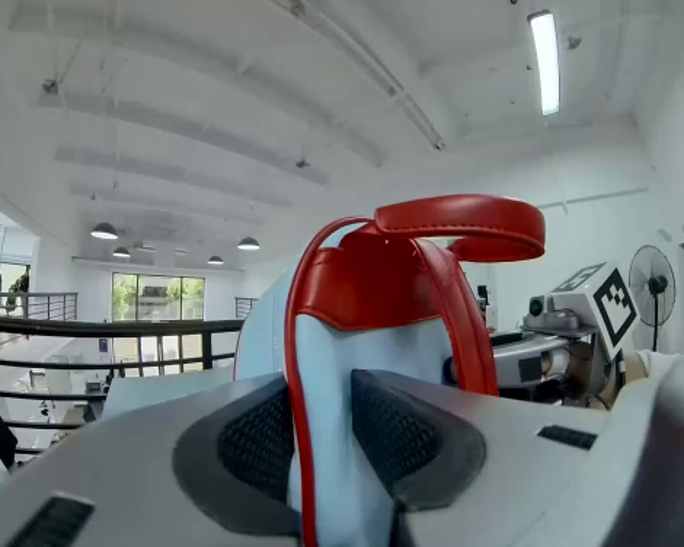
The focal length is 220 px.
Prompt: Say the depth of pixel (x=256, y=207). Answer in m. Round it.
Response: 6.28 meters

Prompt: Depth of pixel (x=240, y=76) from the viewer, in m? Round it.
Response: 2.03 meters

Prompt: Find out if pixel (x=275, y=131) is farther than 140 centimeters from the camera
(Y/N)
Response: Y

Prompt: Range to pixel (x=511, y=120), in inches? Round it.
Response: 102 inches

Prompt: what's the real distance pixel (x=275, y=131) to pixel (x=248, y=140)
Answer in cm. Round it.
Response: 64 centimeters

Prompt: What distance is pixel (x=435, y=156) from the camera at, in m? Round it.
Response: 3.62 meters

